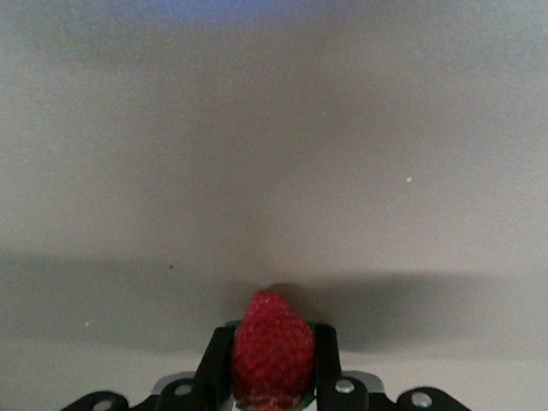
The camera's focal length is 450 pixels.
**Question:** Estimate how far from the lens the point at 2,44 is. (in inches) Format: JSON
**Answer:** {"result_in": 4.3}

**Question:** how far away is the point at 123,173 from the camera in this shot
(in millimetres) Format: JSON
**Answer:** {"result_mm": 128}

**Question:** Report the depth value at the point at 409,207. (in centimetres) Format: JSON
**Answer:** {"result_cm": 12.3}

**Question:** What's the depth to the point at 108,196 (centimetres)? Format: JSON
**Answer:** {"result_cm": 13.4}

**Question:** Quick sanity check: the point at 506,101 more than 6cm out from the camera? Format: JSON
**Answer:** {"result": true}

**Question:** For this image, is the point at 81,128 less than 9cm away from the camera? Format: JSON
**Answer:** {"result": false}

